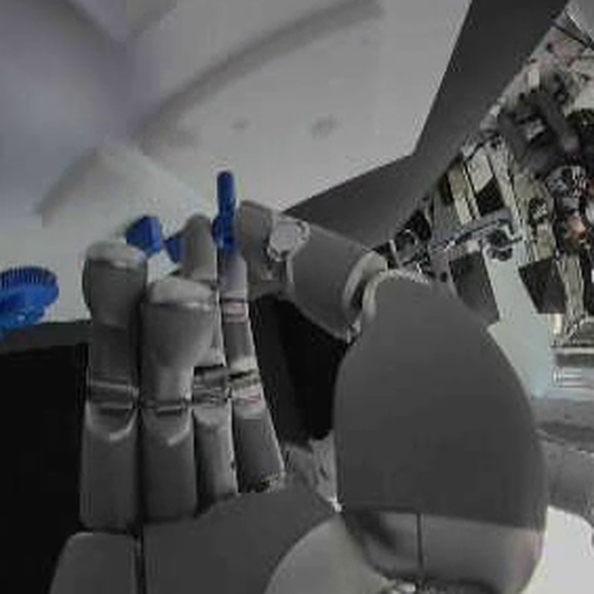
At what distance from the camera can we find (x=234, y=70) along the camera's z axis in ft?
0.32

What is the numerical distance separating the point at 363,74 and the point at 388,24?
0.03 m

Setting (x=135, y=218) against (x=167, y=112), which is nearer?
(x=167, y=112)

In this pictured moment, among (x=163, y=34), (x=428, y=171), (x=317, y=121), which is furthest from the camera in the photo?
(x=428, y=171)

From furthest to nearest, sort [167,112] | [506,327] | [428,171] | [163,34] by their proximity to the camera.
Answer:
[506,327] > [428,171] > [167,112] > [163,34]

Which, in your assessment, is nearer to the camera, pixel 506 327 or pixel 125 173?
pixel 125 173

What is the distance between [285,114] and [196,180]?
6.1 centimetres

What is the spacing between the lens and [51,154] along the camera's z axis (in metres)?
0.09

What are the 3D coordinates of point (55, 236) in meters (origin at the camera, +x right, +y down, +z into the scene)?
(-0.148, -0.033, 0.135)

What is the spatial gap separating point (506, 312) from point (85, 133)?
3492 millimetres

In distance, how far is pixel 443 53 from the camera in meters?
0.13

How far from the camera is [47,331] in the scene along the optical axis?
0.872 feet

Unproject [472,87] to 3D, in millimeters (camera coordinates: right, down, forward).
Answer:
(129, -125, 165)

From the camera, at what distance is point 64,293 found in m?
0.20

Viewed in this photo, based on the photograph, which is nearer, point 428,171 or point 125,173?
point 125,173

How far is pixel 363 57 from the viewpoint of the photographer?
116mm

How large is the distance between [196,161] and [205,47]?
0.191 ft

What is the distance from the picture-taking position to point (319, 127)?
0.16 metres

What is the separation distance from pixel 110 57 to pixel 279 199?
0.17 m

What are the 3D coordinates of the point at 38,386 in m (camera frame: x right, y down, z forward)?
(-0.665, 0.173, 0.526)

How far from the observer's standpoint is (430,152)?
25.5 centimetres

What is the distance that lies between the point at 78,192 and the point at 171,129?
59 mm

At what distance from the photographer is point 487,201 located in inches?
51.89
